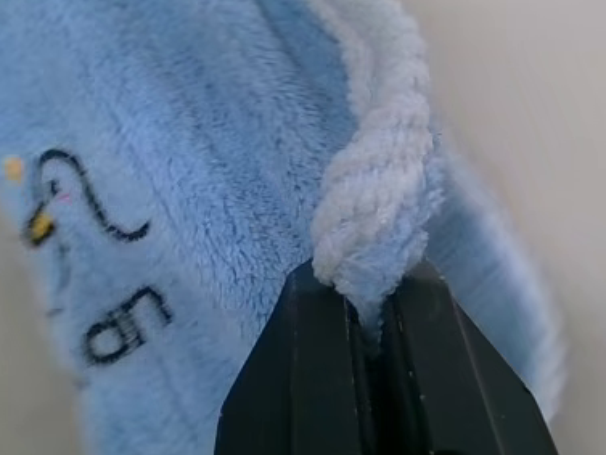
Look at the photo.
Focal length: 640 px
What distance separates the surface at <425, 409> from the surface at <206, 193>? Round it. About 6 centimeters
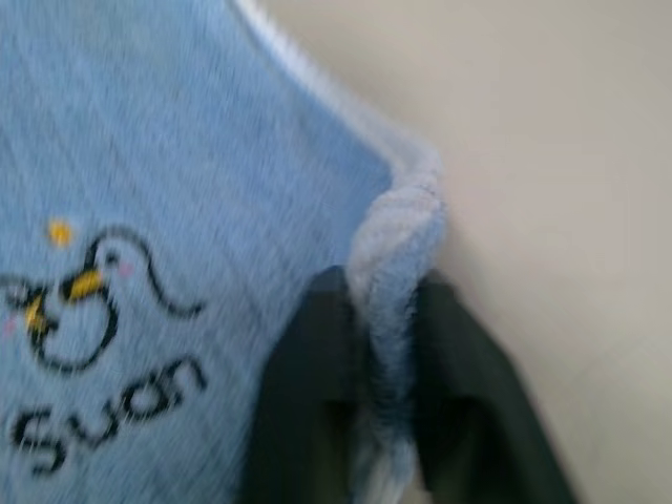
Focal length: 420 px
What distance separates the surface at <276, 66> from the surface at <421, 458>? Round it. About 11 centimeters
